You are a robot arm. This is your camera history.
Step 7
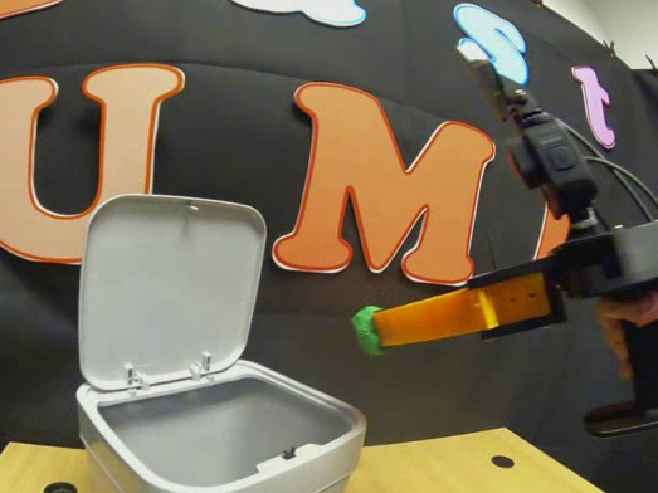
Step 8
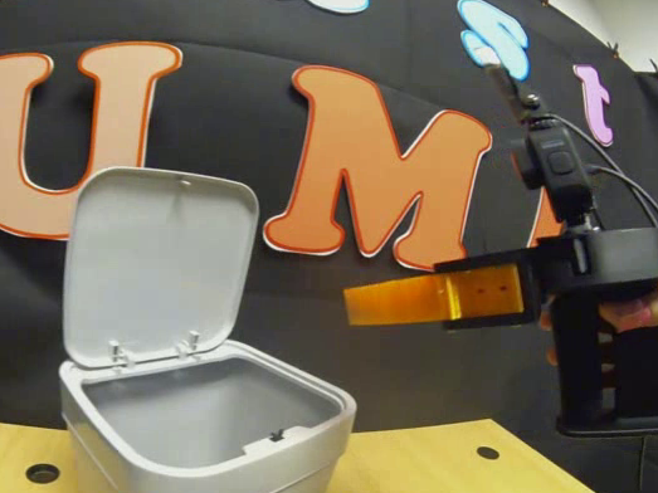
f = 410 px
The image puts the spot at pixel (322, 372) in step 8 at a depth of 671mm.
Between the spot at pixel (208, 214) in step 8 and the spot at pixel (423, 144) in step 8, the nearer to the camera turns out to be the spot at pixel (208, 214) in step 8.
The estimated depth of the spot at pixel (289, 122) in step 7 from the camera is 540mm.
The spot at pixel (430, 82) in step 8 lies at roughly 625mm from the camera.
